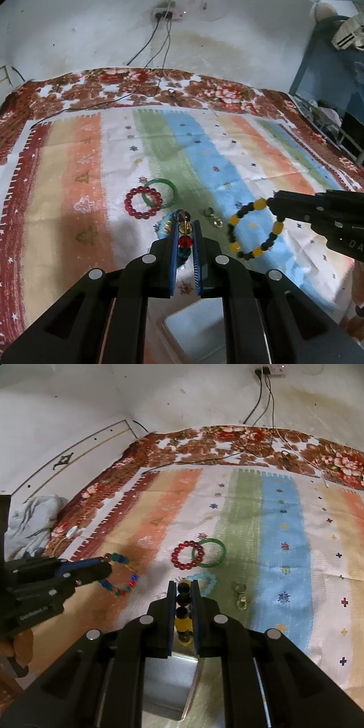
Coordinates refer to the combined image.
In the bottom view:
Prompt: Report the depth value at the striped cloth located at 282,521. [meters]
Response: 0.372m

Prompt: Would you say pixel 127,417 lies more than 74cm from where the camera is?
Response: yes

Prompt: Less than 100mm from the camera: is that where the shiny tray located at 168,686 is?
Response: no

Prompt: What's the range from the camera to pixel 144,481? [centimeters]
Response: 65.2cm

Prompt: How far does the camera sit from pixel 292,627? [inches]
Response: 8.5in

